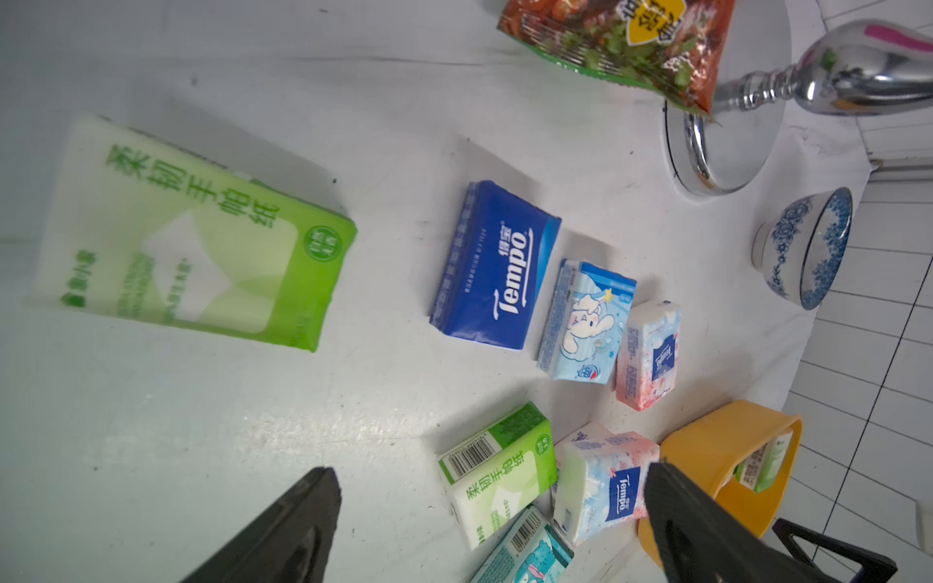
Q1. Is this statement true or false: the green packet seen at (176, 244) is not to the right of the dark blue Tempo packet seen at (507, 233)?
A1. true

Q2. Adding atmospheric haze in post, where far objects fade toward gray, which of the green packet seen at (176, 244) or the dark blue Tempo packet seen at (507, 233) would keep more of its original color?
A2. the green packet

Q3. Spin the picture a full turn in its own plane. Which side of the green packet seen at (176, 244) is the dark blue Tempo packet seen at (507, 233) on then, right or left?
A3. right

